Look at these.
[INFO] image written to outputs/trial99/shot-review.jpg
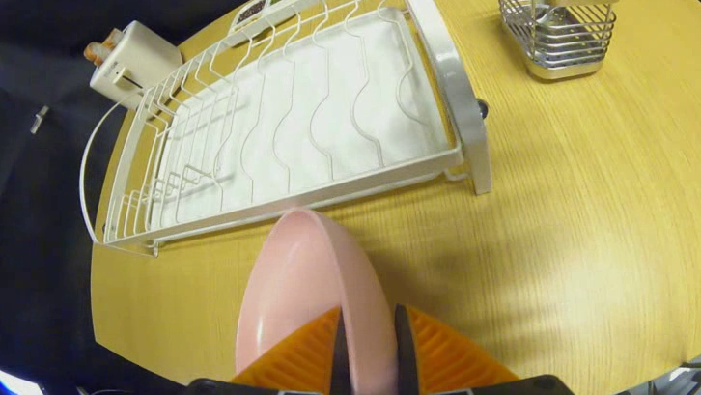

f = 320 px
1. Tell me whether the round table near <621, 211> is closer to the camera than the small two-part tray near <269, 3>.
yep
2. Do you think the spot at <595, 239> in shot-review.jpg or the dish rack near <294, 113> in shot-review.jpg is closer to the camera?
the spot at <595, 239> in shot-review.jpg
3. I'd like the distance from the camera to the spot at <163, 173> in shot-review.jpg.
387 mm
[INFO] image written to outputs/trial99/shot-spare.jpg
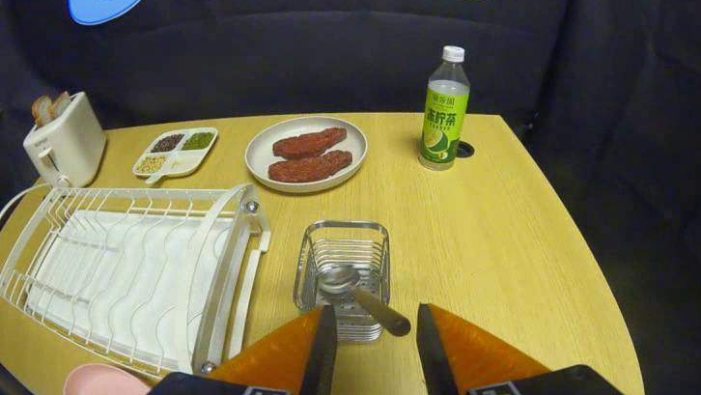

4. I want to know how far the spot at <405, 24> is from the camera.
576 mm
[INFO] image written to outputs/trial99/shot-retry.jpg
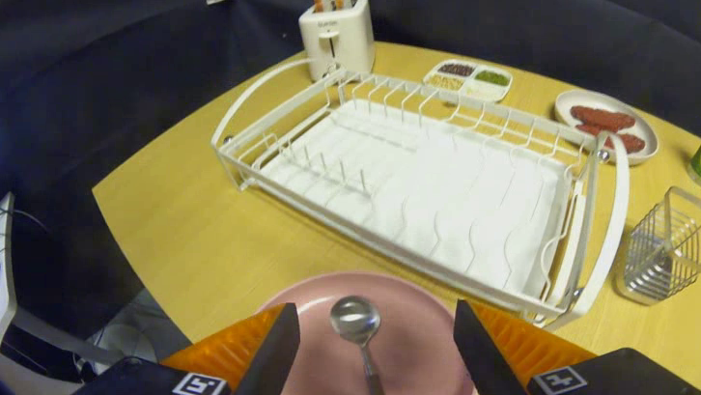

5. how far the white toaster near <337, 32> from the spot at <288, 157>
262 mm
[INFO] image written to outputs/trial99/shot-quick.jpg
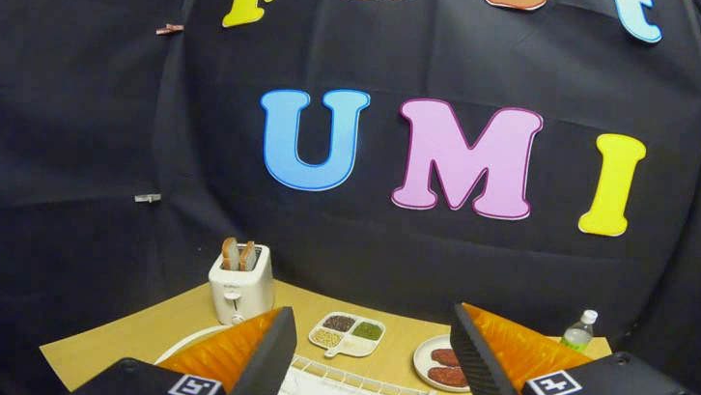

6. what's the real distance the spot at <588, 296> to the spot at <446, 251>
456 mm
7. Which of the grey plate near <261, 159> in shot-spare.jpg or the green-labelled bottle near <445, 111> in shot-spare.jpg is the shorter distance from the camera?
the green-labelled bottle
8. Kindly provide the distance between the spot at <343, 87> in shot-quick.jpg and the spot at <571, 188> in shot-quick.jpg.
651 mm
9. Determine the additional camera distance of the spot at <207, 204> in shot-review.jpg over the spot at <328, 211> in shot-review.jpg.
76 mm
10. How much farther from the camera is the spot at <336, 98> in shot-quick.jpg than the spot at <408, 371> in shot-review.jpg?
699 mm
